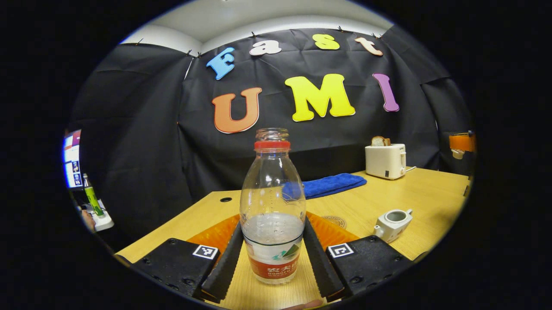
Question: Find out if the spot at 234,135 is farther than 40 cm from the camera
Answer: Yes

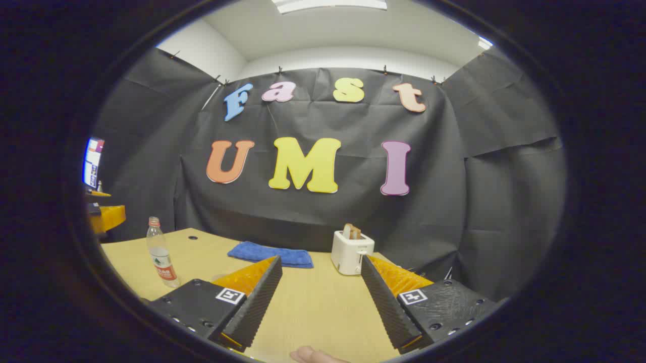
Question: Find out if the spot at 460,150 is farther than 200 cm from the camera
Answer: No

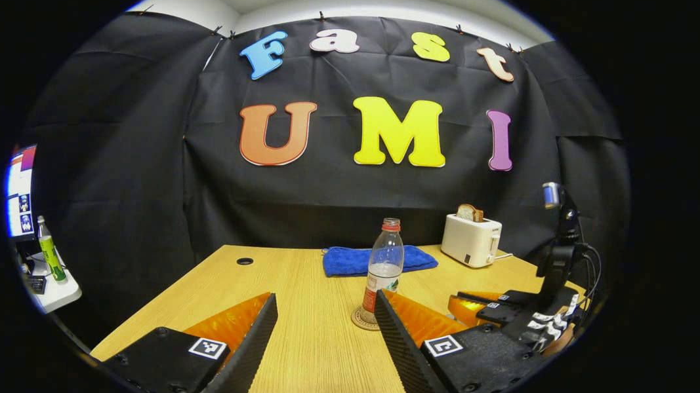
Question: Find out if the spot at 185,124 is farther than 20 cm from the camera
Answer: Yes

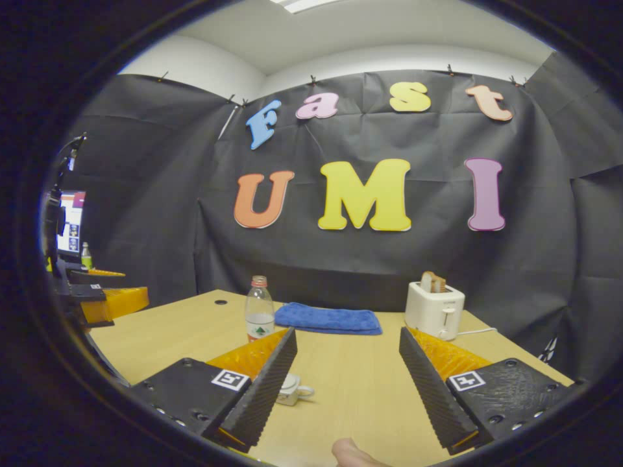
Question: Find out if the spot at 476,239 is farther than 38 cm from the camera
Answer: Yes

